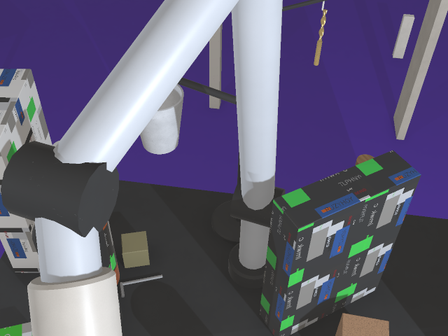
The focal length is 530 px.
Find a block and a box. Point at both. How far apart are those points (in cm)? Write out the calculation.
Block: pixel (135, 249), depth ~ 89.5 cm
Box: pixel (333, 241), depth ~ 70.0 cm
Gap in the image plane ~ 29.8 cm
Depth gap = 89.5 - 70.0 = 19.5 cm
Distance = sqrt(gap in the image plane**2 + depth gap**2) = sqrt(29.8**2 + 19.5**2) = 35.6 cm
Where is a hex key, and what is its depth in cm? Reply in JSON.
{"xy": [136, 281], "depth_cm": 89.5}
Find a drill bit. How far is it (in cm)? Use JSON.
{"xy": [320, 40], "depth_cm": 68.5}
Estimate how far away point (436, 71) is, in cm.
300.0
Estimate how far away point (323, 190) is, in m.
0.679
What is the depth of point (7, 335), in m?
0.795
